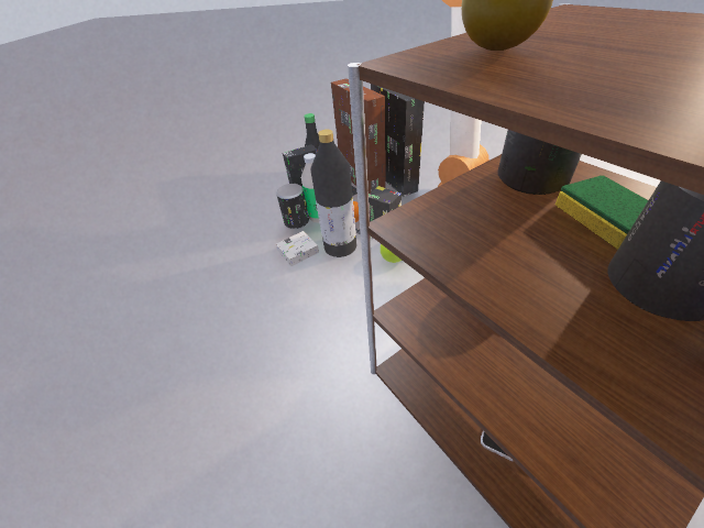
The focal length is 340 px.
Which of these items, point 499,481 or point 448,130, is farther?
point 448,130

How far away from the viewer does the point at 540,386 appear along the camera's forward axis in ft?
1.39

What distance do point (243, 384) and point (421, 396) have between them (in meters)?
0.33

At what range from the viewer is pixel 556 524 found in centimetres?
46.1

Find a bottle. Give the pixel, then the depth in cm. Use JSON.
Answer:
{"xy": [333, 197], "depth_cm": 76.3}

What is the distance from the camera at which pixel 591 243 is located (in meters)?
0.36

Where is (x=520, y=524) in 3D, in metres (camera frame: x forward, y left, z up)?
(0.464, -0.229, -0.352)

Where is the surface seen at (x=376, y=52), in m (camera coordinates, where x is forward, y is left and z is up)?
(2.354, -0.170, 1.455)

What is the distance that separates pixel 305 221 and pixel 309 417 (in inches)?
21.76

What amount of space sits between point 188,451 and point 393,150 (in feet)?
2.90

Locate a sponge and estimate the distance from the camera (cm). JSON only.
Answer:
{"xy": [602, 207], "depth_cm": 35.6}

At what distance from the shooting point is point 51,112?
1.94 metres

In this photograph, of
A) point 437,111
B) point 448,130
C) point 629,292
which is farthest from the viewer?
point 437,111

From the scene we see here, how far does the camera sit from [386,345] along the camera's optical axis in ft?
2.26

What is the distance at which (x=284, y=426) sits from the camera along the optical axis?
1.940 ft

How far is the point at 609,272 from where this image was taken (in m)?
0.31

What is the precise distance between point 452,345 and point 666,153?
1.187 feet

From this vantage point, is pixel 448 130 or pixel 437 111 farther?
pixel 437 111

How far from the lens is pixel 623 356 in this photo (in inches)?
10.41

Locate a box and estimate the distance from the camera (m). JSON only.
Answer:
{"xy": [297, 248], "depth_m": 0.889}
